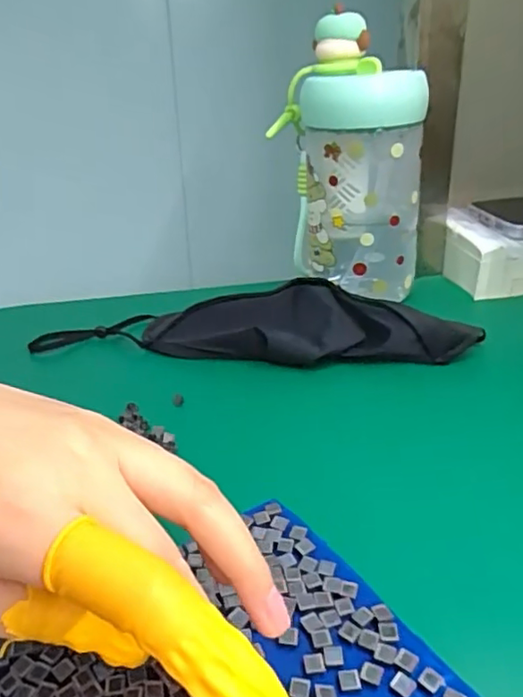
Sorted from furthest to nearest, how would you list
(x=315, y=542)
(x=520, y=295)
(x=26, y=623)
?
(x=520, y=295) > (x=315, y=542) > (x=26, y=623)

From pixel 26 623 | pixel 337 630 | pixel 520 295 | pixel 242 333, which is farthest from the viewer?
pixel 520 295

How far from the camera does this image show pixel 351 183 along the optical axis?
16.41 inches

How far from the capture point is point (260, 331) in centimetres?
36.6

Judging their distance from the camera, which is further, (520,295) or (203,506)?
(520,295)

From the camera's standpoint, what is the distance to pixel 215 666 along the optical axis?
13.3cm

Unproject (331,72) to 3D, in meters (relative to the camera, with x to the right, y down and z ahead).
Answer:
(0.046, -0.182, 0.381)

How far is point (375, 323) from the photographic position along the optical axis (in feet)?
1.191

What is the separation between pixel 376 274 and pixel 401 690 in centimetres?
34.7

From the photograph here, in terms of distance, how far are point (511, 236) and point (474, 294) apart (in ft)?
0.165

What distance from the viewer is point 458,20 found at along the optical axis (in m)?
0.394

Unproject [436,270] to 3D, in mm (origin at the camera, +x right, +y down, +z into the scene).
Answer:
(147, -66, 488)

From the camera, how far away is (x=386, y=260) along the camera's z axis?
1.551 ft

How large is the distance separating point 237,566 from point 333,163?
0.297 meters

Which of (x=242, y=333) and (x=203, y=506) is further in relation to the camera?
(x=242, y=333)

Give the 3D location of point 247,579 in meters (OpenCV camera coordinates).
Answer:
(-0.004, 0.068, 0.174)

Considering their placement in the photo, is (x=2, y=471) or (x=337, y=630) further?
(x=337, y=630)

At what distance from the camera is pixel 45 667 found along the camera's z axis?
0.626 ft

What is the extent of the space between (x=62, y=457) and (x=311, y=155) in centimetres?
30.7

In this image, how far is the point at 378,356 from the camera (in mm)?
357

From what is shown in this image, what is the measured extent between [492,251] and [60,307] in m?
0.335

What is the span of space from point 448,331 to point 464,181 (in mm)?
189

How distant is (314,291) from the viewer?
38.9cm
